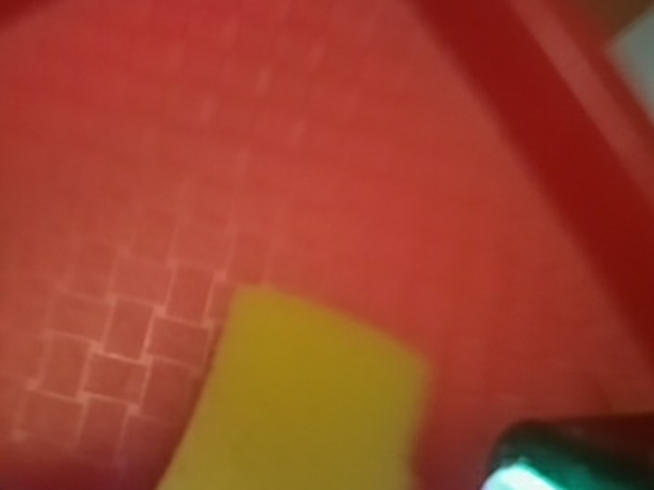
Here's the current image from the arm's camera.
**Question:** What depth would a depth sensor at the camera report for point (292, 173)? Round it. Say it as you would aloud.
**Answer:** Eleven centimetres

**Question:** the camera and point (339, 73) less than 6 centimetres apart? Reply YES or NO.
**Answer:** NO

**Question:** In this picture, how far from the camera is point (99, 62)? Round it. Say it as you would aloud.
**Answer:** Eleven centimetres

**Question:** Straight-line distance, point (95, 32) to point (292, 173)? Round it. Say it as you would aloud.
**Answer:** Four centimetres

